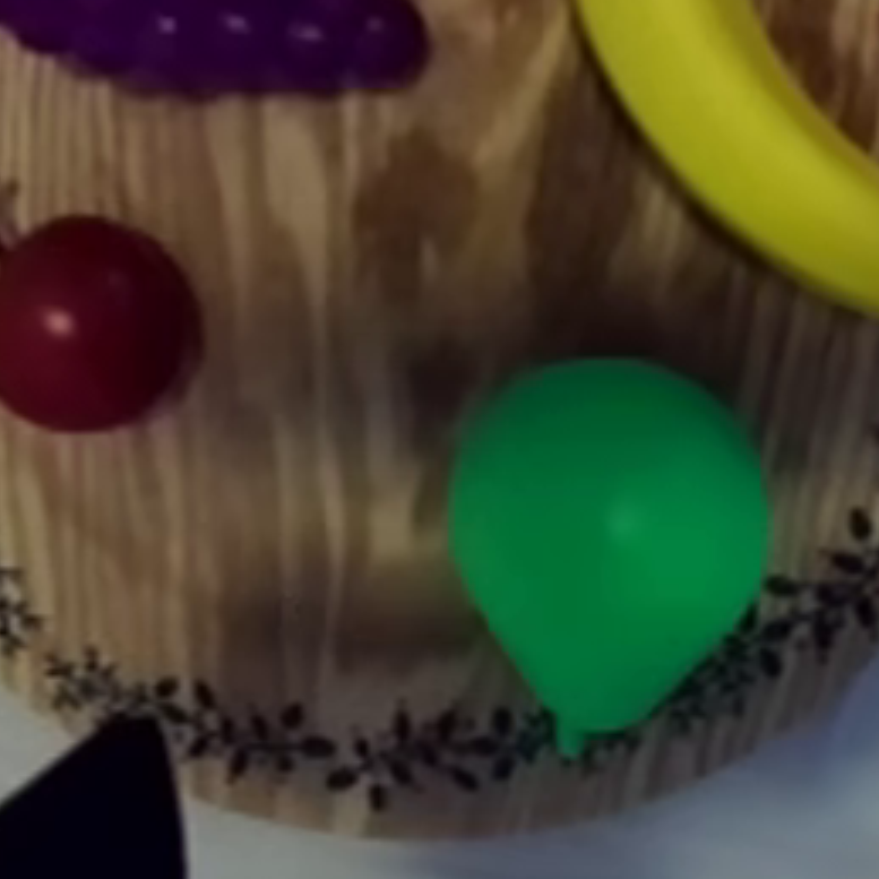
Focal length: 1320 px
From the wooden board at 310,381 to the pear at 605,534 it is 3.9 inches.
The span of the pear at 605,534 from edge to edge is 2.7 inches.
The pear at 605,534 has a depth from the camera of 10.4 inches.
